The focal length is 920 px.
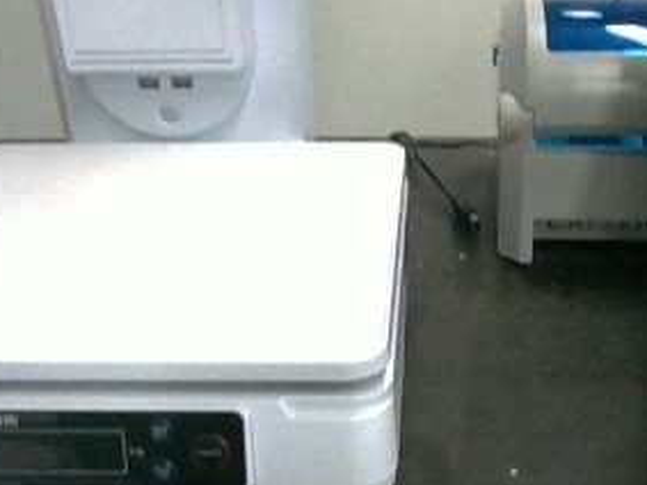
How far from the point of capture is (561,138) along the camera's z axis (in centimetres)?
61.7

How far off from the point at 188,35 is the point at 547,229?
11.09 inches

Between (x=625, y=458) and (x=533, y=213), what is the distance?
0.232 metres

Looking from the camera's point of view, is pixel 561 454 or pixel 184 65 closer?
pixel 561 454

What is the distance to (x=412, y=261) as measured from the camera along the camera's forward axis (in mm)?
667

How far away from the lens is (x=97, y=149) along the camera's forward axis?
649 millimetres

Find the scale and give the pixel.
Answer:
[51,264]

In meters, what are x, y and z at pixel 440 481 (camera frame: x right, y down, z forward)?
(0.057, 0.116, 0.437)

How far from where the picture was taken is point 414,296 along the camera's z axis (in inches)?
24.52

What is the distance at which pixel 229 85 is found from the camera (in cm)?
69.4

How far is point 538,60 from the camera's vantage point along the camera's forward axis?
600mm

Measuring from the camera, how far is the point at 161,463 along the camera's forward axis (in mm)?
392

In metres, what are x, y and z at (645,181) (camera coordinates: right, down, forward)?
(0.220, -0.042, 0.617)

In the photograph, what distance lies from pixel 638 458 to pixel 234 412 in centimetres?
20.8

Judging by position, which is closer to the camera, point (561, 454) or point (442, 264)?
point (561, 454)

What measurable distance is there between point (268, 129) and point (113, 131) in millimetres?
116

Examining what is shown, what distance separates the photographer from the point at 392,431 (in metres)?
0.402

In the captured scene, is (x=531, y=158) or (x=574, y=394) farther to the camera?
(x=531, y=158)
